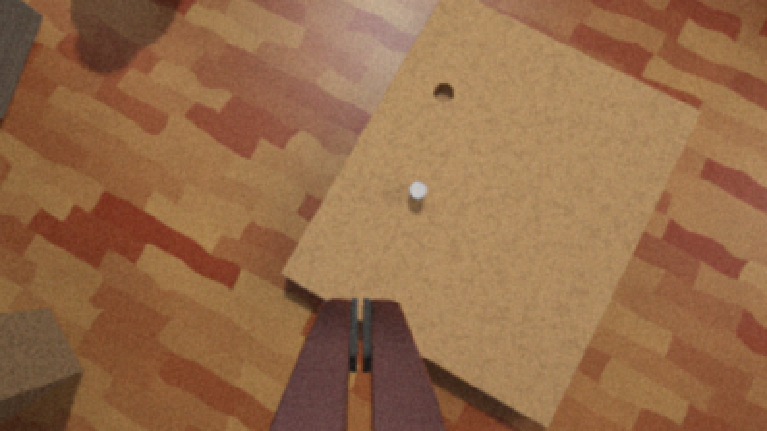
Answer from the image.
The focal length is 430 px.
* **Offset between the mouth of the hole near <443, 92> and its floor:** 0.5 cm
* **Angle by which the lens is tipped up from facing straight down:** 7°
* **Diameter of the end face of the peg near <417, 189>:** 0.7 cm
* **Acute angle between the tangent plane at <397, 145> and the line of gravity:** 90°
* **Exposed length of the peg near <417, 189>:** 0.8 cm
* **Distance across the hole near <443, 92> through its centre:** 1.0 cm
